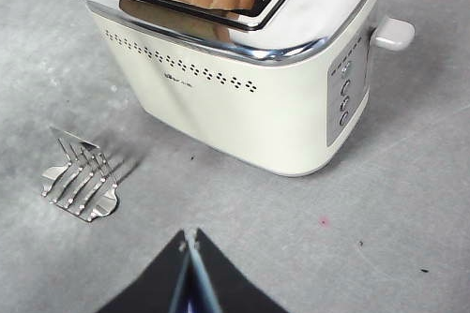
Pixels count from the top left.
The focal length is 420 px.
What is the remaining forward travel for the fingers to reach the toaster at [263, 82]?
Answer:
21 centimeters
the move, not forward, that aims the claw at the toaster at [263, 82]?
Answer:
5 centimeters right / 1 centimeter up
